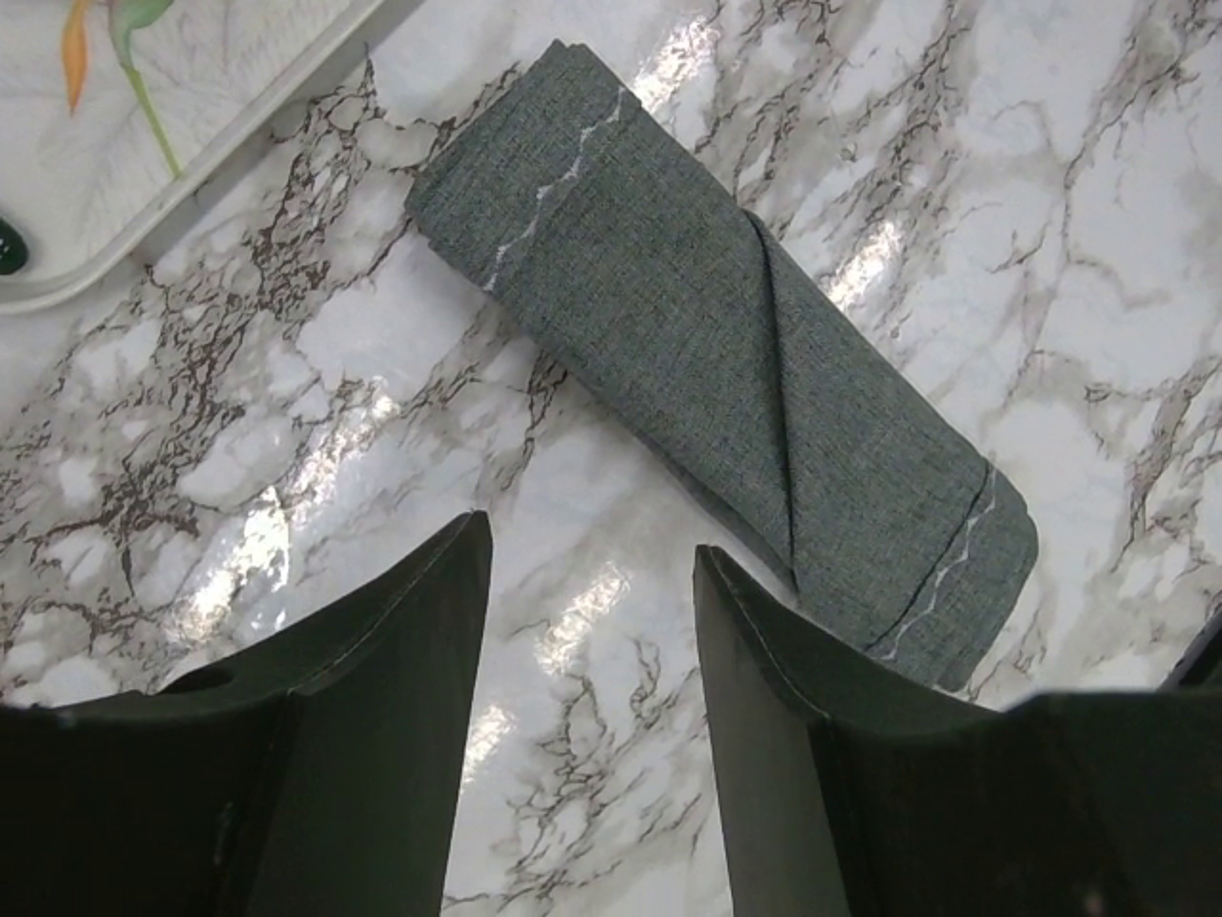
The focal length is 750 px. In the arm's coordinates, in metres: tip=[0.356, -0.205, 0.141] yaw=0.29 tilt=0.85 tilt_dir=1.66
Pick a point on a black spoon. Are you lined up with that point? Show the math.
Black spoon: pixel (14, 253)
Spot straight below the gripper: (527, 505)
Error right in the picture ≈ -0.151 m
Error up in the picture ≈ 0.079 m
Picture right, in the arm's axes = (cos(yaw), sin(yaw)) = (cos(0.29), sin(0.29)) = (0.958, 0.286)
Picture up, in the arm's axes = (-sin(yaw), cos(yaw)) = (-0.286, 0.958)
Move = error right × picture right + error up × picture up = -0.151 × (0.958, 0.286) + 0.079 × (-0.286, 0.958) = (-0.167, 0.032) m
New position = tip + move = (0.356, -0.205) + (-0.167, 0.032) = (0.189, -0.173) m
Length of the move = √((-0.167)² + 0.032²) = 0.170 m
Lined up (within 0.02 m)? 0.170 ≥ 0.02, so no
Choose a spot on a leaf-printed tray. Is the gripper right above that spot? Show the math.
Leaf-printed tray: pixel (128, 96)
Spot straight below the gripper: (527, 505)
Error right in the picture ≈ -0.120 m
Error up in the picture ≈ 0.129 m
Picture right, in the arm's axes = (cos(yaw), sin(yaw)) = (cos(0.29), sin(0.29)) = (0.958, 0.286)
Picture up, in the arm's axes = (-sin(yaw), cos(yaw)) = (-0.286, 0.958)
Move = error right × picture right + error up × picture up = -0.120 × (0.958, 0.286) + 0.129 × (-0.286, 0.958) = (-0.152, 0.089) m
New position = tip + move = (0.356, -0.205) + (-0.152, 0.089) = (0.204, -0.116) m
Length of the move = √((-0.152)² + 0.089²) = 0.176 m
Lined up (within 0.02 m)? 0.176 ≥ 0.02, so no
